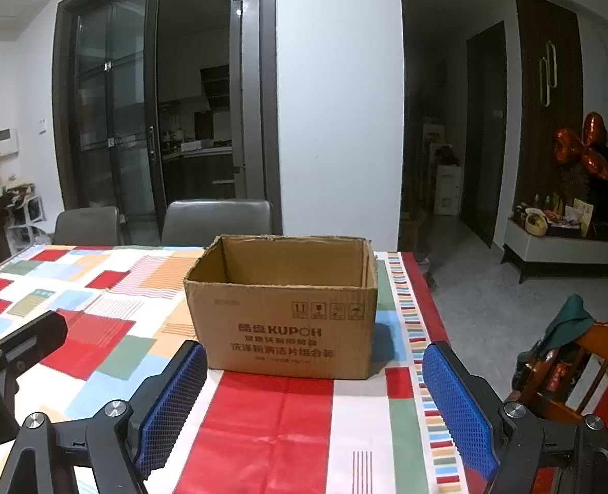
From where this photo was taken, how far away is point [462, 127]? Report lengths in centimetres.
It's about 318.5 centimetres away.

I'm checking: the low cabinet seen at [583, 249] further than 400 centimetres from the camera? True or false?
false

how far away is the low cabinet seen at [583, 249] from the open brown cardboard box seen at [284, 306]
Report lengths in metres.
Somewhere around 2.604 metres.

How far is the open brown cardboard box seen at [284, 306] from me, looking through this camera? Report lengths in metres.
Roughly 0.359 metres from the viewpoint.

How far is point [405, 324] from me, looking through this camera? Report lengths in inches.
It's 20.1 inches away.

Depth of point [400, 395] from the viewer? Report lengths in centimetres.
Approximately 36.9 centimetres.

